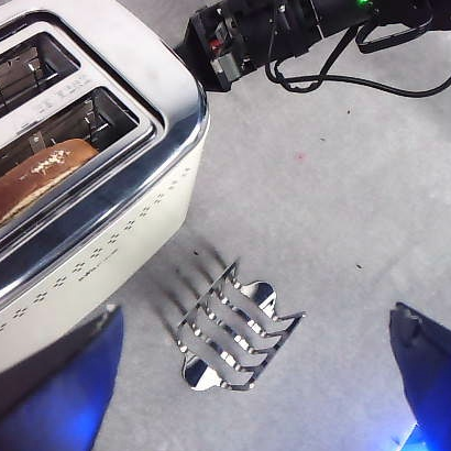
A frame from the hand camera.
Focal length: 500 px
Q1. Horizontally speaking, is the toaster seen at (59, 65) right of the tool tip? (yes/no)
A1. no

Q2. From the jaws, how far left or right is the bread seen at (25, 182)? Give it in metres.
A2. 0.134 m to the left to line up with the bread seen at (25, 182).

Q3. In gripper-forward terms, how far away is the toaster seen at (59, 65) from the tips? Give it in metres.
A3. 0.236 m in the pointing direction.

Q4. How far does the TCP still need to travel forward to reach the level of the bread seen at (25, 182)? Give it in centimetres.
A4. Something like 16.4 cm.

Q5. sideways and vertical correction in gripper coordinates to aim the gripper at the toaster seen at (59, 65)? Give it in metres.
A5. To center the toaster seen at (59, 65) on the tool axis, the gripper moves 0.132 m to the left and 0.052 m up.

